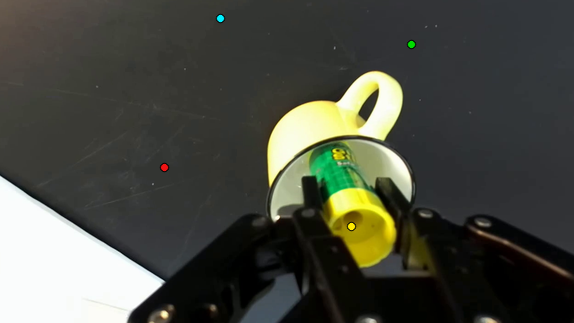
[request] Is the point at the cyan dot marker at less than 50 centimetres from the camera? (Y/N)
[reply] Y
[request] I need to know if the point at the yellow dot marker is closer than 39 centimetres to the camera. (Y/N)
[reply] Y
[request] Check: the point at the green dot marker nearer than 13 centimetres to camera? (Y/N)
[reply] N
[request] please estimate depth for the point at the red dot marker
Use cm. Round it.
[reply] 29
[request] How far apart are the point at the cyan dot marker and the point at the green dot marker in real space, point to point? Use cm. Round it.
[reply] 14
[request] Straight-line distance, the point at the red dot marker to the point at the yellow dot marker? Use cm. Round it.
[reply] 19
